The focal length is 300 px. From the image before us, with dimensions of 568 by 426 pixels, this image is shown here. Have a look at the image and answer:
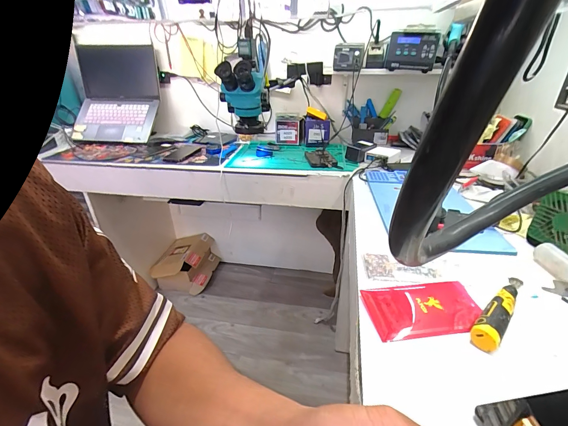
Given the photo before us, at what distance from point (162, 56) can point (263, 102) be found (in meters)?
0.539

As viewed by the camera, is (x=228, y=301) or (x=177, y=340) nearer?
(x=177, y=340)

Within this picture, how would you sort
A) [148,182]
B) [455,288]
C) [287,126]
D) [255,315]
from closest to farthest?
[455,288] → [148,182] → [287,126] → [255,315]

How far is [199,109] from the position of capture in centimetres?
121.1

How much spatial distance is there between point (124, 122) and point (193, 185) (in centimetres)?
45.9

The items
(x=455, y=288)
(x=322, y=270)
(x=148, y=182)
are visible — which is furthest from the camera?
(x=322, y=270)

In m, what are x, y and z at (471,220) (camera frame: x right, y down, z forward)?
(0.162, 0.006, 0.257)

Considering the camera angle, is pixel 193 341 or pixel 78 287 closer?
pixel 78 287

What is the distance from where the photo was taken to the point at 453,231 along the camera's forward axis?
0.252m

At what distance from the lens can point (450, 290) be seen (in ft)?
1.480

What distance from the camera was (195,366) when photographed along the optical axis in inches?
10.76

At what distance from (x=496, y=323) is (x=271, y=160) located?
2.576ft

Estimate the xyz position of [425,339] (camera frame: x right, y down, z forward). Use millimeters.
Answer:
(185, 166, 387)

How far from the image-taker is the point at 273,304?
148.4cm

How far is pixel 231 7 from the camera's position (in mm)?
832

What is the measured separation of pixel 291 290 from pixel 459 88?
1.571 metres

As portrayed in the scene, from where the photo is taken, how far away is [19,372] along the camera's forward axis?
0.184 metres

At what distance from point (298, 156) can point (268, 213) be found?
54.3 centimetres

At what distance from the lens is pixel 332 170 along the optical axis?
3.027 ft

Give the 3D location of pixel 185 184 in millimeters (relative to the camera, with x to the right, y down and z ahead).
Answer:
(-320, -94, 961)

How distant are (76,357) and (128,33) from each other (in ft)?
3.846

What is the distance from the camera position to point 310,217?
1.544m

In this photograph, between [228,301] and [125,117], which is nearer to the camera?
[125,117]
